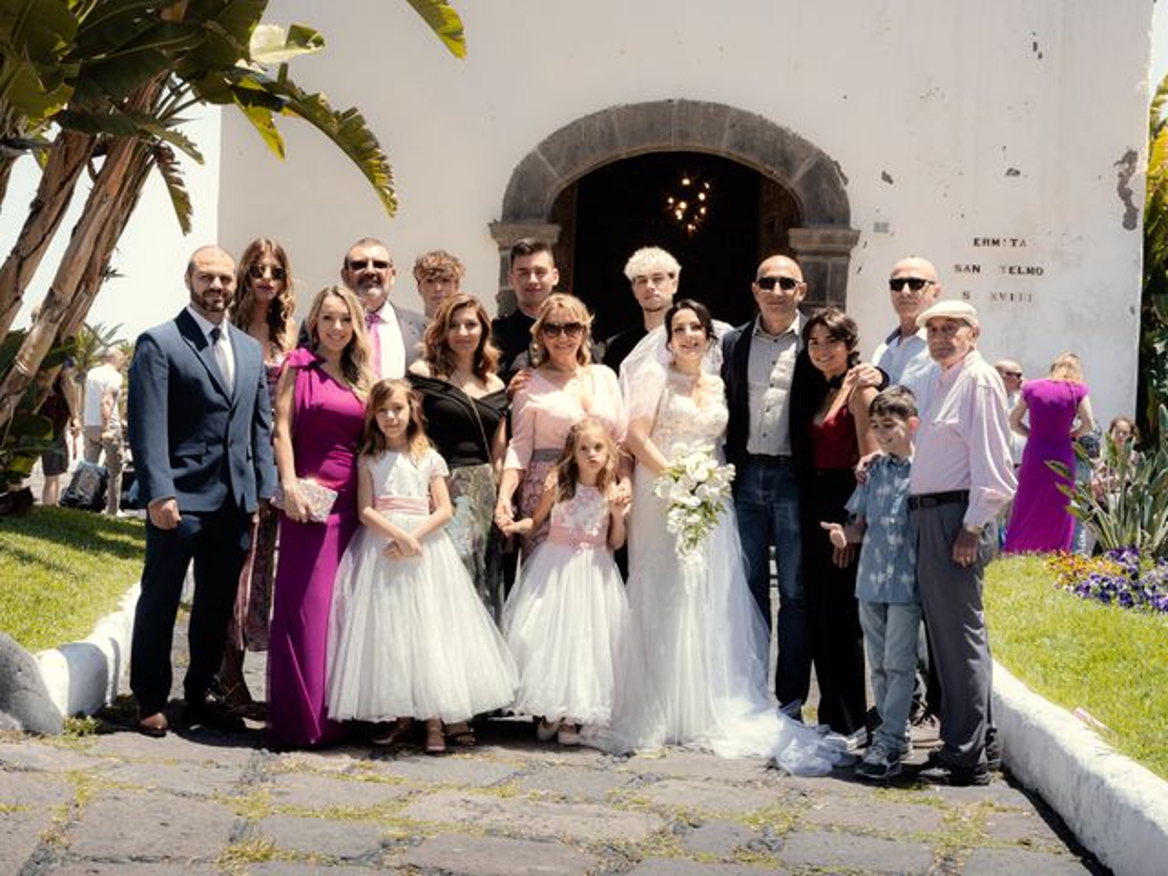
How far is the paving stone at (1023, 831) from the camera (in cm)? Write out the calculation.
Edges: (986, 832), (1060, 839)
Actual span ~ 24.2 cm
Span in the image = sqrt((1060 - 986)**2 + (839 - 832)**2) = 74 px
Focal length ~ 1780 px
Depth = focal length * actual span / span in the image = 1780 * 24.2 / 74 = 582.1 cm
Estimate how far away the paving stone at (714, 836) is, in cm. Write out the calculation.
Edges: (684, 831), (752, 840)
Actual span ~ 21.2 cm
Span in the image = sqrt((752 - 684)**2 + (840 - 831)**2) = 69 px
Depth = focal length * actual span / span in the image = 1780 * 21.2 / 69 = 546.9 cm
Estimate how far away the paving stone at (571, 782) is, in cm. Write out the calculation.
Edges: (520, 779), (625, 785)
Actual span ~ 36.9 cm
Span in the image = sqrt((625 - 520)**2 + (785 - 779)**2) = 105 px
Depth = focal length * actual span / span in the image = 1780 * 36.9 / 105 = 625.5 cm
